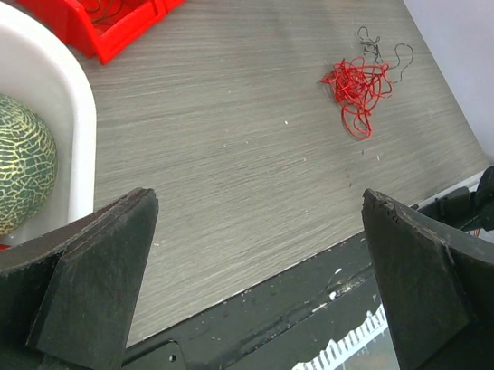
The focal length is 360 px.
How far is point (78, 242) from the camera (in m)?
0.09
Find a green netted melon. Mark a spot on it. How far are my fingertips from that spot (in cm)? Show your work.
Where the fingertips would meet: at (258, 198), depth ≈ 14.9 cm
Green netted melon: at (15, 143), depth ≈ 24.6 cm
Forward = object depth - fingertip depth = 24.6 - 14.9 = 9.7 cm
Right of the fingertips ≈ -17.2 cm
Down from the fingertips ≈ -2.6 cm
Straight-line distance = √(forward² + right² + down²) = √(9.7² + (-17.2)² + (-2.6)²) = 19.9 cm
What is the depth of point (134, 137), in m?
0.41
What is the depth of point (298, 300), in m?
0.43
